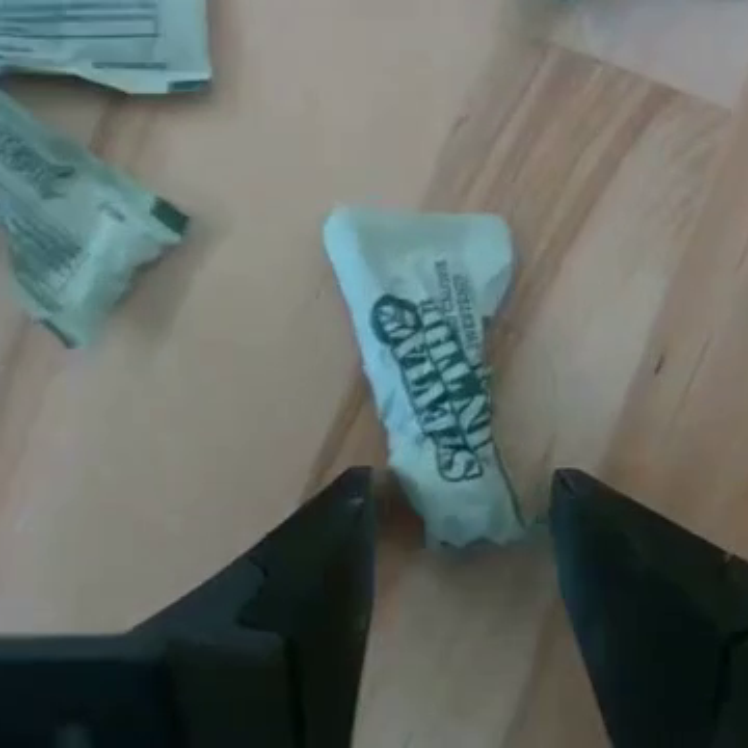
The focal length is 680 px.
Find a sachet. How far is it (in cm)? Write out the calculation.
Location: (431, 375)
Opposite edges: (417, 212), (429, 542)
Apparent size = √((429 − 417)² + (542 − 212)²) = 330 px
True size ≈ 5.3 cm
Distance = focal length × true size ÷ apparent size = 680 × 5.3 ÷ 330 = 10.9 cm
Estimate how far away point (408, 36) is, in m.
0.113
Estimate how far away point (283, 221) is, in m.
0.112
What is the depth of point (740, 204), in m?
0.112
